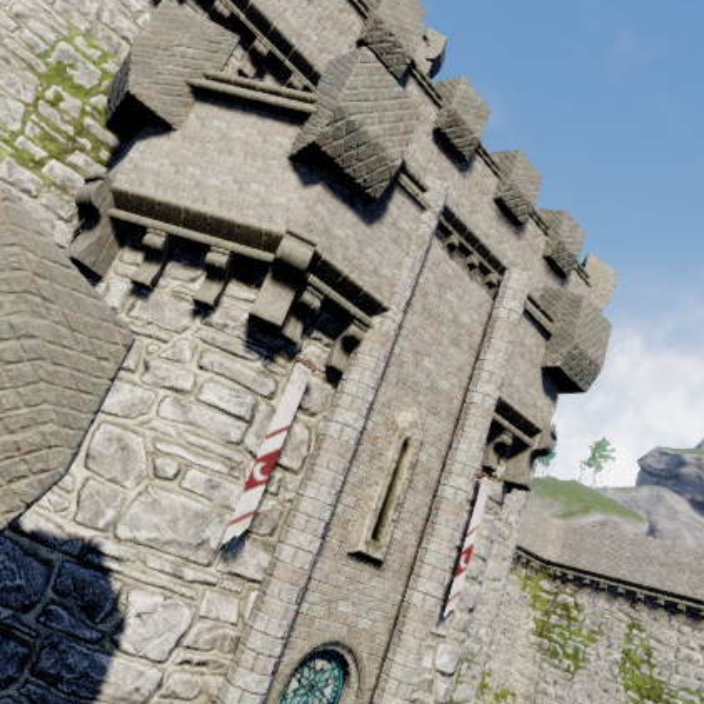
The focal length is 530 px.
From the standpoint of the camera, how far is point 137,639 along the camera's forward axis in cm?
660

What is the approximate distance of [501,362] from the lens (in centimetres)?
1069

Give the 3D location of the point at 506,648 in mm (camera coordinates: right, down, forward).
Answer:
(8952, 17150, 29426)

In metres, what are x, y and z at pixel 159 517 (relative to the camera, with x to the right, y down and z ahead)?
(-2.57, 2.25, 7.05)

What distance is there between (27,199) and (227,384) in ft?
16.5

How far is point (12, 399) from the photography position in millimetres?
3721

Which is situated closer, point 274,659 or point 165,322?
point 274,659

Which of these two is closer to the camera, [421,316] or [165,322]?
[165,322]

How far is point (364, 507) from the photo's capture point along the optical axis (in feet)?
29.2

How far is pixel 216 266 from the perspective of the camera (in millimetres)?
8080

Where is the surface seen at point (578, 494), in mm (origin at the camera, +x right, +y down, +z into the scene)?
(33278, 21112, 76330)

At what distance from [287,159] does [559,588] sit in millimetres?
31047

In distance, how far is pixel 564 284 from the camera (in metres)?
19.2

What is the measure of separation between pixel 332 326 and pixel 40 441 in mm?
5546

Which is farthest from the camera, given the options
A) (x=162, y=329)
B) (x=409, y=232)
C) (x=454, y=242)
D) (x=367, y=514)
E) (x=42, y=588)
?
(x=454, y=242)

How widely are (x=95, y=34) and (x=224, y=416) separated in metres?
7.74

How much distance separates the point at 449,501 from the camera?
9679 millimetres

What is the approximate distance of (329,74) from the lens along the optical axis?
9.07m

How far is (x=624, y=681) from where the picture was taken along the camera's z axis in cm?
2592

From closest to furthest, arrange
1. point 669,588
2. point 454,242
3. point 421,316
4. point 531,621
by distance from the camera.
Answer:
point 421,316
point 454,242
point 669,588
point 531,621

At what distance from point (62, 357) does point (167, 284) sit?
4641mm

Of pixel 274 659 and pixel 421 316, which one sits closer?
pixel 274 659

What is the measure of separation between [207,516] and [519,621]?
29.4 metres
